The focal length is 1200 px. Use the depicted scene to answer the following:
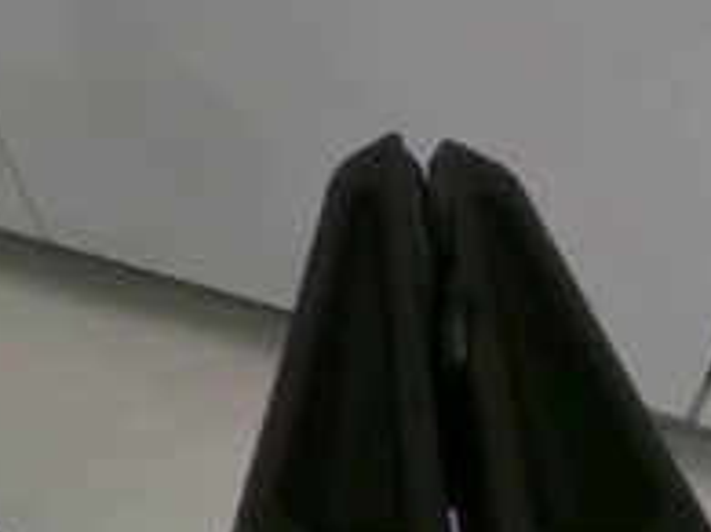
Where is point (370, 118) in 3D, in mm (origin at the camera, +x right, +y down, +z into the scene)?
(6, -60, 484)

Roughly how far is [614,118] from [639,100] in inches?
0.56

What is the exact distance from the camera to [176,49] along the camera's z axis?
1.600ft

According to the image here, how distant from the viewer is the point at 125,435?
71.3cm

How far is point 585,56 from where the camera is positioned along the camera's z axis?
1.362 feet

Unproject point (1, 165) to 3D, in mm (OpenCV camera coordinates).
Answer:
(-185, -53, 619)

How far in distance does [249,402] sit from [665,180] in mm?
341

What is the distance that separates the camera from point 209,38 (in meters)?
0.476

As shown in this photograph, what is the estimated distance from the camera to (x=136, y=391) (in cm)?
72.6

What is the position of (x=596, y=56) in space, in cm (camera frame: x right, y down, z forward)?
(8.4, -7.3, 41.3)

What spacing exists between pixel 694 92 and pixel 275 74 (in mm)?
165

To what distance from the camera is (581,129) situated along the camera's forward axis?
1.461ft

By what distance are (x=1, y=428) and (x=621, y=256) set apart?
40.2 centimetres

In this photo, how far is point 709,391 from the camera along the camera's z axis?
0.567 metres

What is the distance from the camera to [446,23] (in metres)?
0.424

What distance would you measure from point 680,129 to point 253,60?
16.9 centimetres

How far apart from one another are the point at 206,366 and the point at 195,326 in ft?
0.098

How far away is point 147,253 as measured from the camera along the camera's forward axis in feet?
2.098
